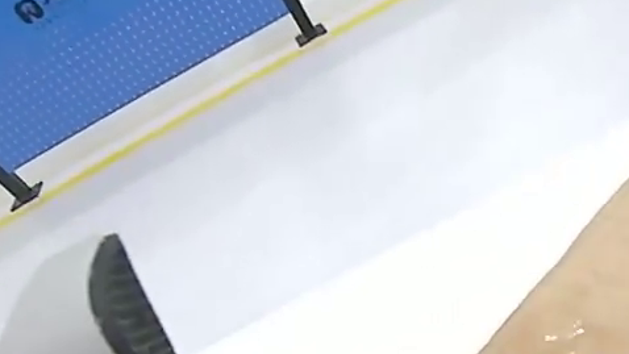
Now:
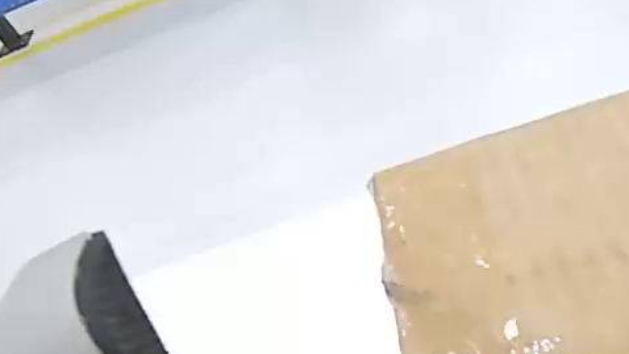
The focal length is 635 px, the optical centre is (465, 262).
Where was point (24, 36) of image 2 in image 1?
[34, 188]
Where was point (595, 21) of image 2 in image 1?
[564, 91]
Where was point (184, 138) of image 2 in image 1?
[193, 259]
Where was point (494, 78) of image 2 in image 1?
[477, 158]
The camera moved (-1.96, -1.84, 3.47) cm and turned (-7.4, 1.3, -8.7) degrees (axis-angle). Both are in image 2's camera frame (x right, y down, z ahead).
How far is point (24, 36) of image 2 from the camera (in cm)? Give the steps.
Same point in image 1: (34, 188)
Lens distortion: too large to triangulate
Depth ≈ 247.0 cm
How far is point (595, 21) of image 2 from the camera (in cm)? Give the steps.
Same point in image 1: (564, 91)
Lens distortion: small
Corrected for the turn = (564, 91) rotated by (7.4, -1.3, 8.7) degrees = (585, 17)
Disparity in x = 585 - 595 = -10 px
Pixels from centre = 585 - 465 = 120 px
Depth = (focal length * move right - pixels from centre * move ahead) / disparity = (635 * (-1.96) - 120 * 3.47) / (-10) = (-1244.6 - 416.4) / (-10) = -1661 / (-10) = 166.1 cm
